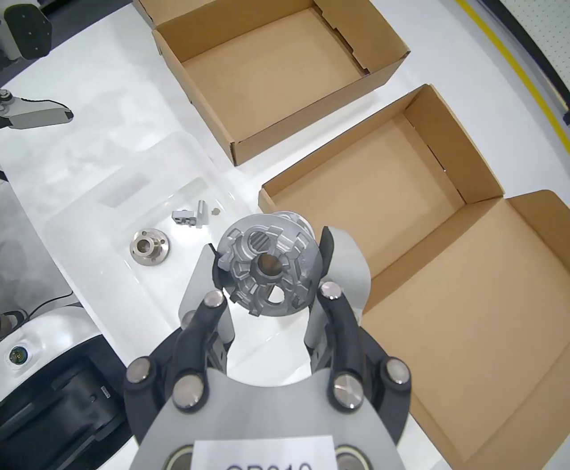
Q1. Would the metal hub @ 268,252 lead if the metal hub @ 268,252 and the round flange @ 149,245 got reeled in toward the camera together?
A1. yes

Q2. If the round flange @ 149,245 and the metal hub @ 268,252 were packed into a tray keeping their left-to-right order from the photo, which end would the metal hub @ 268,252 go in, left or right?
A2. right

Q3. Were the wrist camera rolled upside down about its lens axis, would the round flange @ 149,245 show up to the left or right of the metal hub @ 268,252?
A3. right

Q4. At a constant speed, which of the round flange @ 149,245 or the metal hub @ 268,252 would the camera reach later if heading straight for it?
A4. the round flange

